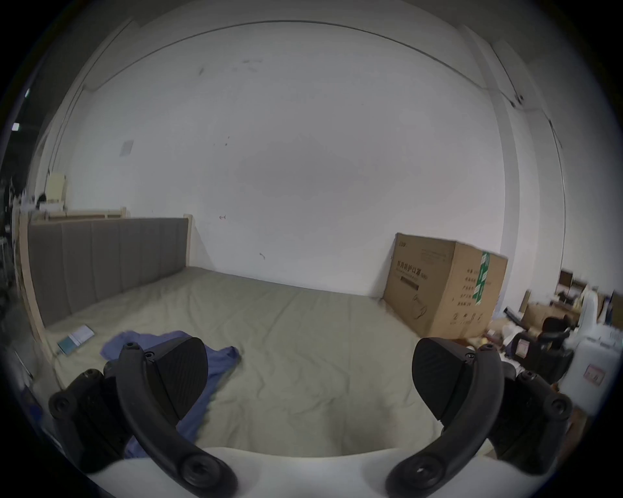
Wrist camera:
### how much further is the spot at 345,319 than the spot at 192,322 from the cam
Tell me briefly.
By about 30.2 centimetres.

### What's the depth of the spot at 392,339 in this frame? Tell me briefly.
About 71.9 centimetres from the camera.

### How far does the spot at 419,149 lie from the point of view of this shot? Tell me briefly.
Close to 116.9 centimetres.

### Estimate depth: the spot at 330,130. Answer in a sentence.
The depth is 114.9 centimetres.

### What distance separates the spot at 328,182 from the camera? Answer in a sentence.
It's roughly 120.3 centimetres from the lens.

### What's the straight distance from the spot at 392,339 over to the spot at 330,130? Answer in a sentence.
They're about 136.3 centimetres apart.

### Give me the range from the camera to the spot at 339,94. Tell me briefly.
Approximately 110.4 centimetres.

